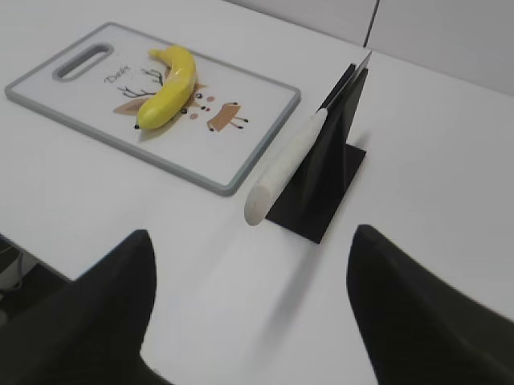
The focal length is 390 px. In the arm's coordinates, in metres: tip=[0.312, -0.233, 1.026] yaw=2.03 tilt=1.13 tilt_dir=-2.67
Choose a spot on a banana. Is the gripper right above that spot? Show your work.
Banana: at (161, 107)
Where the gripper would land: below the image
Gap right in the image ≈ -0.116 m
Gap up in the image ≈ 0.334 m
Image right, in the arm's axes = (cos(yaw), sin(yaw)) = (cos(2.03), sin(2.03)) = (-0.443, 0.896)
Image up, in the arm's axes = (-sin(yaw), cos(yaw)) = (-0.896, -0.443)
Move = gap right * image right + gap up * image up = -0.116 * (-0.443, 0.896) + 0.334 * (-0.896, -0.443) = (-0.248, -0.252) m
New position = tip + move = (0.312, -0.233) + (-0.248, -0.252) = (0.064, -0.485) m
Length of the move = sqrt((-0.248)^2 + (-0.252)^2) = 0.354 m
Lined up (within 0.02 m)? 0.354 >= 0.02, so no
